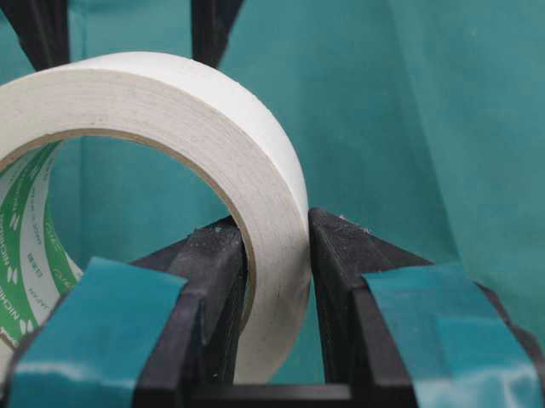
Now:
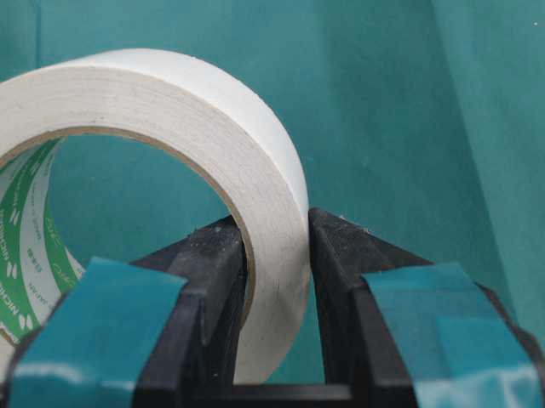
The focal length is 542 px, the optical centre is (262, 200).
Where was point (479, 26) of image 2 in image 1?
[428, 44]
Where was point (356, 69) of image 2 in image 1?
[333, 78]
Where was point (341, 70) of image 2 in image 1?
[322, 79]
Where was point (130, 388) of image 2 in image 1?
on the gripper
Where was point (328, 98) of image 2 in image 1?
[311, 100]
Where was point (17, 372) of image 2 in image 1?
on the gripper
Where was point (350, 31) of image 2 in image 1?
[329, 49]
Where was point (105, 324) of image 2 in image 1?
on the gripper
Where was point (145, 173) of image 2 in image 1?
[167, 160]
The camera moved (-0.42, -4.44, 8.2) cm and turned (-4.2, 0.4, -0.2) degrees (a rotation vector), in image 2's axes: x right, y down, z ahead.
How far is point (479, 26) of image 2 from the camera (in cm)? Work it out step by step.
In image 1: (428, 44)
Lens distortion: small
Corrected for the turn = (428, 44) rotated by (4.2, -0.4, 0.2) degrees = (428, 1)
Parallax in x = 428 − 479 = -51 px
Pixels from centre = 428 − 262 = 166 px
Depth = (focal length × move right − pixels from centre × move ahead) ÷ parallax = (542 × (-0.42) − 166 × 8.2) ÷ (-51) = (-227.64 − 1361.2) ÷ (-51) = -1588.84 ÷ (-51) = 31.2 cm
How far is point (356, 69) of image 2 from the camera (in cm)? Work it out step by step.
In image 1: (333, 78)
Lens distortion: small
Corrected for the turn = (333, 78) rotated by (4.2, -0.4, 0.2) degrees = (331, 36)
Parallax in y = 36 − 69 = -33 px
Pixels from centre = 36 − 200 = -164 px
Depth = (focal length × move down − pixels from centre × move ahead) ÷ parallax = (542 × (-4.44) − (-164) × 8.2) ÷ (-33) = (-2406.48 − (-1344.8)) ÷ (-33) = -1061.68 ÷ (-33) = 32.2 cm
